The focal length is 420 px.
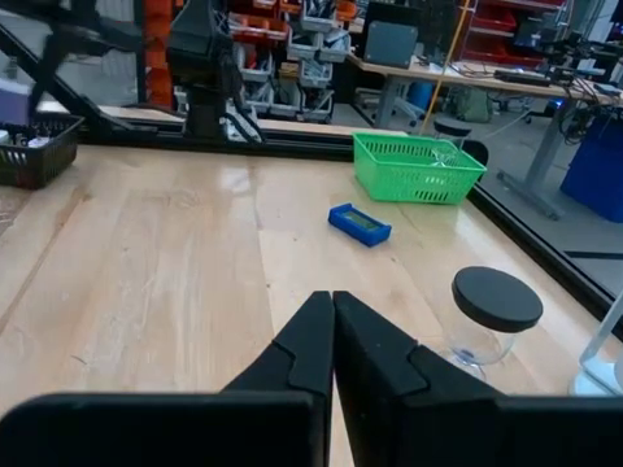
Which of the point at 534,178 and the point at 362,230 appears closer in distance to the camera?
the point at 362,230

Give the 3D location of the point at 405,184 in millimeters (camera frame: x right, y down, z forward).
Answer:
(117, -61, 535)

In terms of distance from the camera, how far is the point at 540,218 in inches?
101.11

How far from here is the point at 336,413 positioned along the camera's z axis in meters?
0.267

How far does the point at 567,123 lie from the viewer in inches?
113.27

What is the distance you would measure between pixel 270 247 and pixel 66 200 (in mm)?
224

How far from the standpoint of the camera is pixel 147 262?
36.3 cm

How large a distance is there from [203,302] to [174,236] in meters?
0.102

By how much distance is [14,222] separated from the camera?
1.255 feet

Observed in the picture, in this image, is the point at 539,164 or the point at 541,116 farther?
the point at 541,116

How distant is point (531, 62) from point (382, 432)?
4.087m

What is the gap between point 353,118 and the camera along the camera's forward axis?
11.319 feet

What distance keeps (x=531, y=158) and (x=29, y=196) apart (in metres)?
3.631

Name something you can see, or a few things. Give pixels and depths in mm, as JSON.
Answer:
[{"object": "green tray", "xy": [419, 165], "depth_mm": 521}, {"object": "black-capped sand timer", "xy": [495, 315], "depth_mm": 217}]

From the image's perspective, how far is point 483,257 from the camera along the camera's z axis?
464 mm

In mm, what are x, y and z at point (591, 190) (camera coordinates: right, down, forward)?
(1786, -279, 2774)

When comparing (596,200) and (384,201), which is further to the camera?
(596,200)

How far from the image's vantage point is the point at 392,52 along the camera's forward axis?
204.6 cm
